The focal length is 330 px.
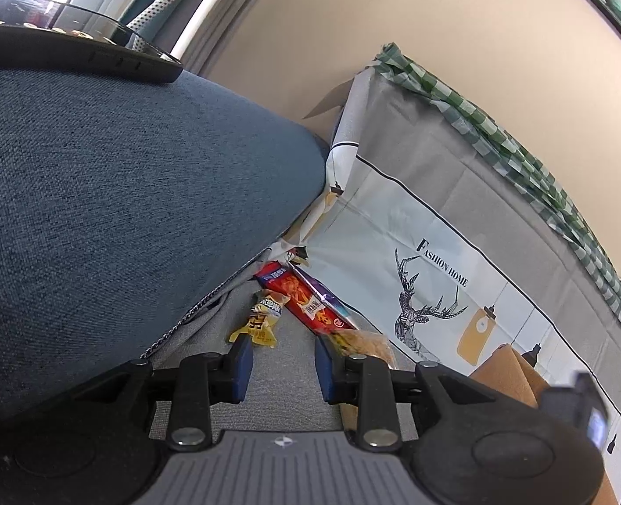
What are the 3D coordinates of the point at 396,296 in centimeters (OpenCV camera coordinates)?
(16.0, 8.1, 59.0)

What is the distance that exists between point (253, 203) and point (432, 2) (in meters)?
0.89

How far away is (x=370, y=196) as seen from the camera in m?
0.61

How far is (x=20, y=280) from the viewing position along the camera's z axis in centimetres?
5.3

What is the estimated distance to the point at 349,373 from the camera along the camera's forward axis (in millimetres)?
101

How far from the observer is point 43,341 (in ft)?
0.20

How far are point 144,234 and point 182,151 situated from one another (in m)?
0.05

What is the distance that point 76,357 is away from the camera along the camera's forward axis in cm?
7.7

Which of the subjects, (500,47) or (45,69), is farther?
(500,47)

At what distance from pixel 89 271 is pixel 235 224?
113mm

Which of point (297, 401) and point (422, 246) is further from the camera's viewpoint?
point (422, 246)

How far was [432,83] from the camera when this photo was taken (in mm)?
553

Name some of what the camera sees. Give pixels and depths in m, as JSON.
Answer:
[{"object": "blue sofa armrest", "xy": [98, 215], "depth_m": 0.079}, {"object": "yellow packet", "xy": [262, 319], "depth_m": 0.295}, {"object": "dark tray", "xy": [54, 44], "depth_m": 0.059}]

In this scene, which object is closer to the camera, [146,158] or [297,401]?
[146,158]

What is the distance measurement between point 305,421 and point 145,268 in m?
0.21

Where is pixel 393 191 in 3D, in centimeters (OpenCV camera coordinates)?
(16.2, -11.8, 61.1)

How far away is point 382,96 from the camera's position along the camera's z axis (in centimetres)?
57.3

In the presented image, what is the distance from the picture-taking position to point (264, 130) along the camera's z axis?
0.871ft
